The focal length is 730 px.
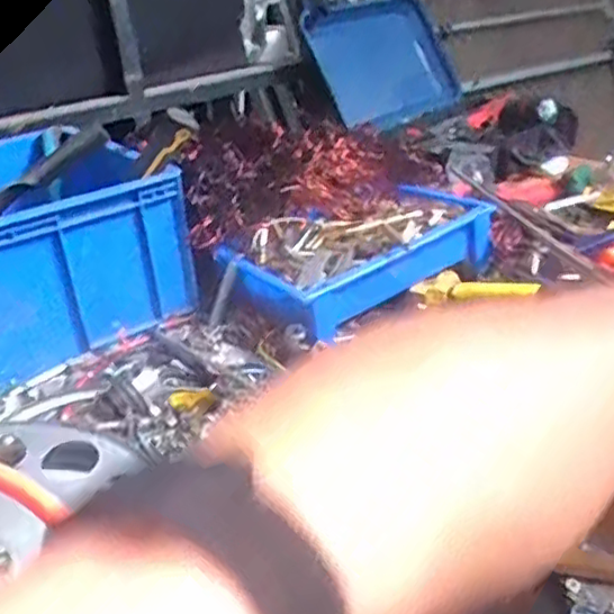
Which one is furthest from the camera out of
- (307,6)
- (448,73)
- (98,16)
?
(448,73)

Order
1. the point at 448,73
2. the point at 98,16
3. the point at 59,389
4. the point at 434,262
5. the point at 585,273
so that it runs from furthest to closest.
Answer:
1. the point at 448,73
2. the point at 98,16
3. the point at 434,262
4. the point at 585,273
5. the point at 59,389

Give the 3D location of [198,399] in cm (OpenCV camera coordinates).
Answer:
(-10.8, 9.2, 72.2)

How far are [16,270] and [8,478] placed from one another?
17.14 inches

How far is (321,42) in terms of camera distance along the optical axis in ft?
5.710

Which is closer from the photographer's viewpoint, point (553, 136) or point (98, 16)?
point (98, 16)

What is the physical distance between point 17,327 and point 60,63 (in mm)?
584

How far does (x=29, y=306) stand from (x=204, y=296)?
8.03 inches

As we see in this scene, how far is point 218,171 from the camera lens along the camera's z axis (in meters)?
0.868

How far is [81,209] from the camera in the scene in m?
0.758

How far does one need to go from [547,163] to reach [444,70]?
377mm

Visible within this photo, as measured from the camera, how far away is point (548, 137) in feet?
4.447

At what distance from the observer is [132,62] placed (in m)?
1.197

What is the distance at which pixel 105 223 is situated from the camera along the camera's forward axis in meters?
0.780

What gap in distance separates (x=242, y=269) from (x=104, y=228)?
0.517 ft

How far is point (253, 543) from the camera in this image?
0.440ft

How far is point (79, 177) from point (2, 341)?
12.62 inches

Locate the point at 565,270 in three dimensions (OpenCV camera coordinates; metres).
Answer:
(0.321, -0.045, 0.903)

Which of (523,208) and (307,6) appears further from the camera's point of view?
(307,6)

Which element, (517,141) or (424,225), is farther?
(517,141)

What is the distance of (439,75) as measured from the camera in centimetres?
157.2

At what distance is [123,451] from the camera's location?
1.775 feet

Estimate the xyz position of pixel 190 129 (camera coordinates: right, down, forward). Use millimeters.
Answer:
(-124, -189, 780)
